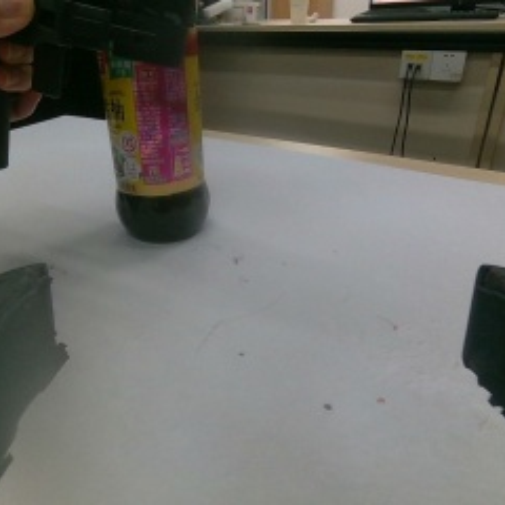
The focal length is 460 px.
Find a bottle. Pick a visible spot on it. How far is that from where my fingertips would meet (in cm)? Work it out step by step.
Where the fingertips would meet: at (252, 278), depth ≈ 11.2 cm
Bottle: at (152, 91), depth ≈ 26.8 cm
Forward = object depth − fingertip depth = 26.8 − 11.2 = 15.6 cm
Right of the fingertips ≈ -4.6 cm
Down from the fingertips ≈ -10.1 cm
Total distance = √(forward² + right² + down²) = √(15.6² + (-4.6)² + (-10.1)²) = 19.1 cm
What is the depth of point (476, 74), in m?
1.305
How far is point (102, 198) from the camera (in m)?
0.395
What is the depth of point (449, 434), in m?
0.169
